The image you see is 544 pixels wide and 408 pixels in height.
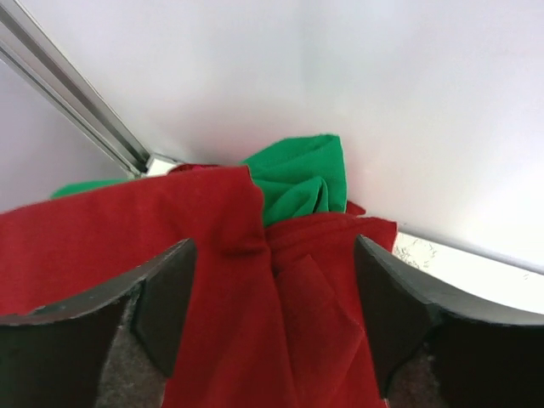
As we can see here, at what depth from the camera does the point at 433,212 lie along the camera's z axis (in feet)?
1.033

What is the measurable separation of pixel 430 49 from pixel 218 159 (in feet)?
0.890

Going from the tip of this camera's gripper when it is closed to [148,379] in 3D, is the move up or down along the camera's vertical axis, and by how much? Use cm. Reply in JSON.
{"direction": "down", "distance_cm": 3.1}

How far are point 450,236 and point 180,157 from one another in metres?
0.329

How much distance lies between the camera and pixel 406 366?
8.9cm

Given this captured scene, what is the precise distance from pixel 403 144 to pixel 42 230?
0.746ft

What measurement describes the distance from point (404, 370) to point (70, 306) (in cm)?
8.7

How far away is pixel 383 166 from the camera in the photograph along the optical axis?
0.273 m

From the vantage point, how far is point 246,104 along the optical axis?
26.4 cm

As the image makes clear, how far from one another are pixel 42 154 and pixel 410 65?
13.36 inches

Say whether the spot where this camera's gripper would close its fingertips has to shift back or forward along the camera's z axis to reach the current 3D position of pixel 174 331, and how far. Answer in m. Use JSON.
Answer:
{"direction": "back", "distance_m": 0.031}

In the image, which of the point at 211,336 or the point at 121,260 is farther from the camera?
the point at 121,260

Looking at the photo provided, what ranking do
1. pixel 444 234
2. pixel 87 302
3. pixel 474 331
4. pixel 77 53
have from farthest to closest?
pixel 444 234 → pixel 77 53 → pixel 87 302 → pixel 474 331

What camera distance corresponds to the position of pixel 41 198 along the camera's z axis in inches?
13.39

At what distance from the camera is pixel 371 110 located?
217mm

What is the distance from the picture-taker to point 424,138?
22.3 centimetres

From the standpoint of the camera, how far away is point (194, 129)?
340mm

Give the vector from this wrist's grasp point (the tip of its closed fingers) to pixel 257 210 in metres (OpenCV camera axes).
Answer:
(-0.007, -0.016, 0.006)

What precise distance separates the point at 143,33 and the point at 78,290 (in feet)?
0.567

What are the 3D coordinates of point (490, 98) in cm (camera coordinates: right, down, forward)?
(11.2, -5.6, 17.3)

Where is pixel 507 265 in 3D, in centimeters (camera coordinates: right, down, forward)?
(24.4, 6.4, 34.9)

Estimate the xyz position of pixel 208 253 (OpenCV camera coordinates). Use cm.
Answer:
(-3.2, 2.3, 15.6)

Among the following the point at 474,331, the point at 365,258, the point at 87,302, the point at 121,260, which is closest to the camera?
the point at 474,331

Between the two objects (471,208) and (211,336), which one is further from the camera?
(471,208)

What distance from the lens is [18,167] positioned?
307 millimetres

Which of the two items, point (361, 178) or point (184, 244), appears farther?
point (361, 178)

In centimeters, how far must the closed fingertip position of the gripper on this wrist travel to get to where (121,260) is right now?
7.5
